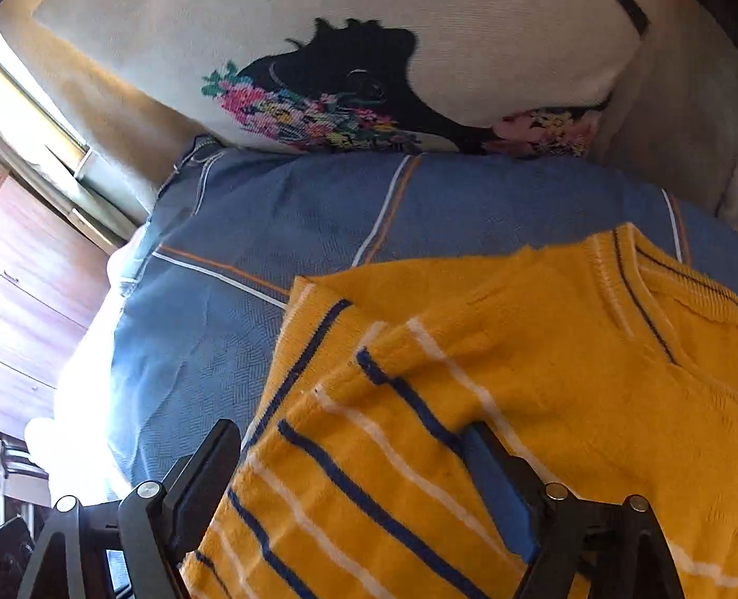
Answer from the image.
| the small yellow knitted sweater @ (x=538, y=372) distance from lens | 4.2 inches |
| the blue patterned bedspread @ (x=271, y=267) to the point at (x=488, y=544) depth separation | 4.8 inches |
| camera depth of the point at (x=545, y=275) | 4.9 inches |
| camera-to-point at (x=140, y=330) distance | 9.7 inches |
